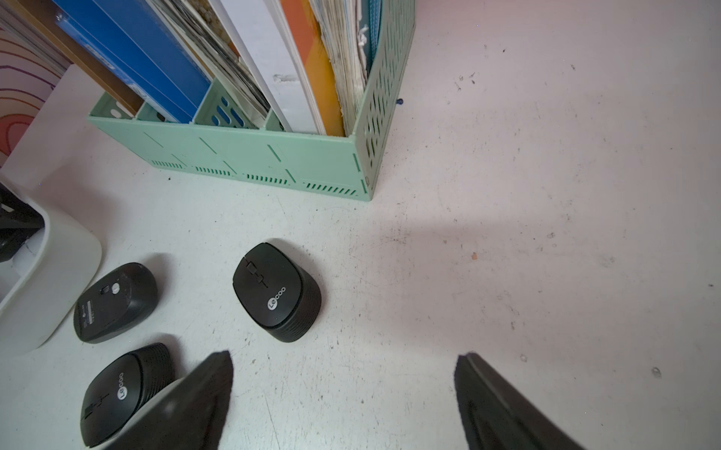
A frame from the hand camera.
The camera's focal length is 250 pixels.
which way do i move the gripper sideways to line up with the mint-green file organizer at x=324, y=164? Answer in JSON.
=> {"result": "left"}
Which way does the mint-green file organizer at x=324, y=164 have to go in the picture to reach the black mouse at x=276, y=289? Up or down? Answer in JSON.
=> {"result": "down"}
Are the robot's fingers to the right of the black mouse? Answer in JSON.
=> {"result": true}
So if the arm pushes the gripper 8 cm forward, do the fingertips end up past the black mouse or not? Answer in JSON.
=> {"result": false}
